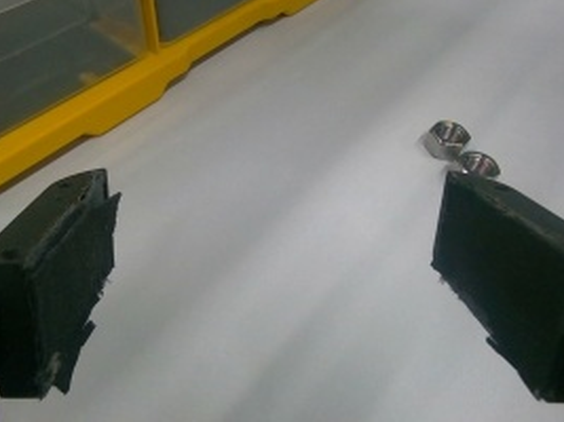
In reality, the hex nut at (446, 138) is 2.4 centimeters wide.
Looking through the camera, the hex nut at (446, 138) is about 26.5 centimeters away.
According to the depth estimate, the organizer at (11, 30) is 21.5 centimeters from the camera.
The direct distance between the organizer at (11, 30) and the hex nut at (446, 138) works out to 23.8 centimeters.
